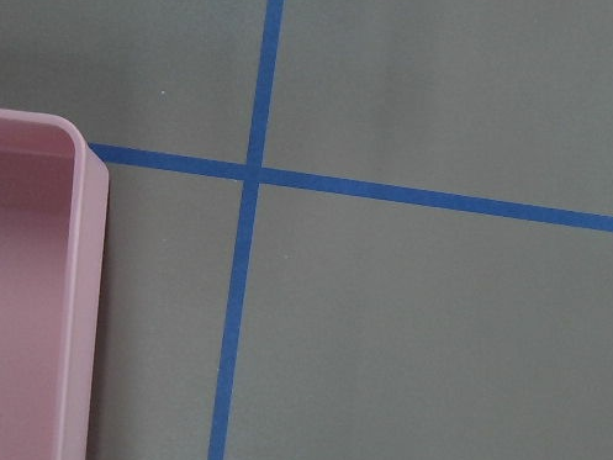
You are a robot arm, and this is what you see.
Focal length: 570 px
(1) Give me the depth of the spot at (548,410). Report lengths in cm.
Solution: The spot at (548,410) appears at a camera distance of 39.0cm.
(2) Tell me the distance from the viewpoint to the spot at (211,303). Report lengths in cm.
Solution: Relative to the camera, the spot at (211,303) sits at a depth of 35.6cm.
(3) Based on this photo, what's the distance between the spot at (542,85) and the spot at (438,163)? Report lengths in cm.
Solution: The straight-line distance between the spot at (542,85) and the spot at (438,163) is 8.7cm.
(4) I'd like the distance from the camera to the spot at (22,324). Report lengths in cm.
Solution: The spot at (22,324) is at a depth of 33.9cm.
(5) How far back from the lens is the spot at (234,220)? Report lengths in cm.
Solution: Relative to the camera, the spot at (234,220) sits at a depth of 35.6cm.
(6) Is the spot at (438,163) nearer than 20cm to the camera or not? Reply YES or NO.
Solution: NO
